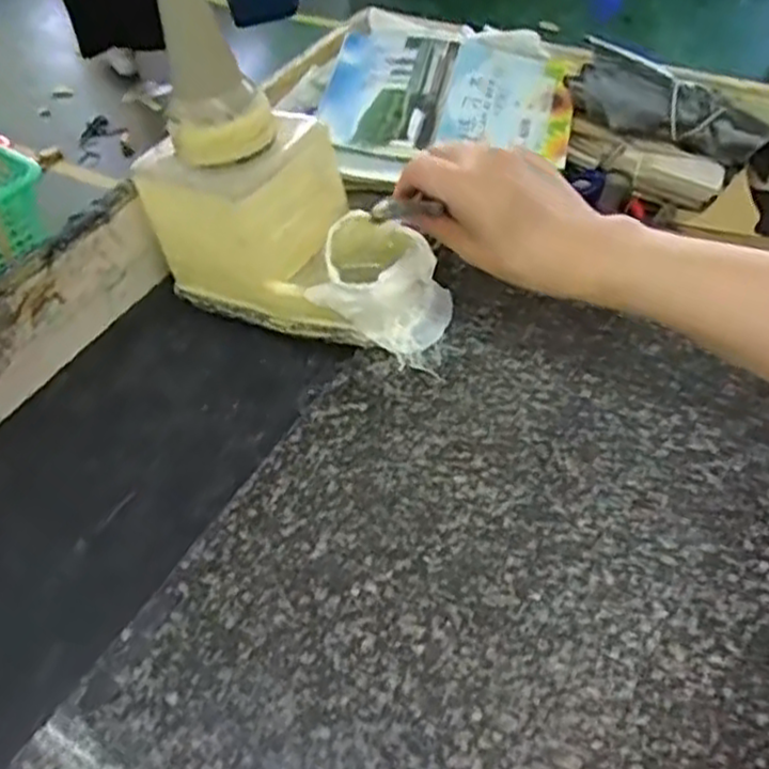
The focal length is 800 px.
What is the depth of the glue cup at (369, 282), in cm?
57.9
